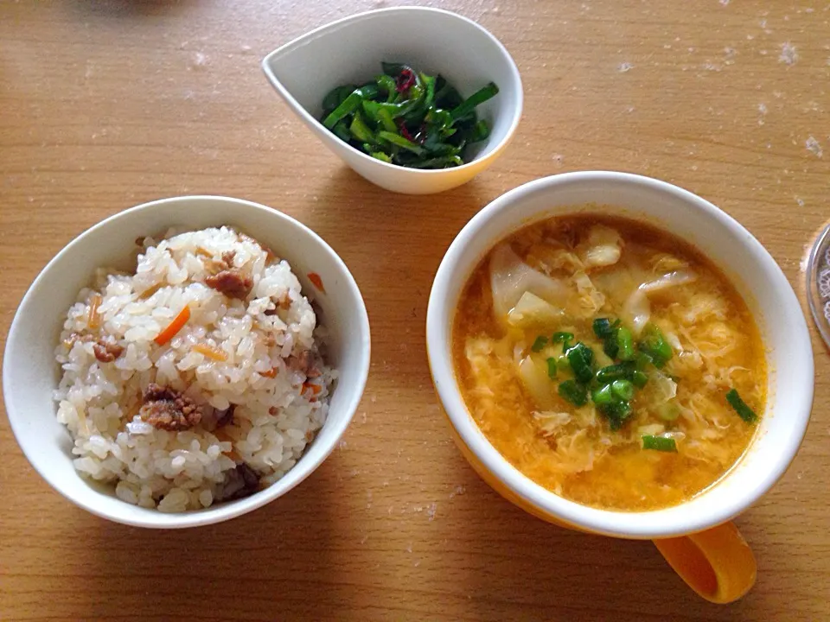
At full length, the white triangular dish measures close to 4in.
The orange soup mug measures 5in across.
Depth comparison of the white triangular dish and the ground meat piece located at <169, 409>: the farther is the white triangular dish.
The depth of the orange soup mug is 12in.
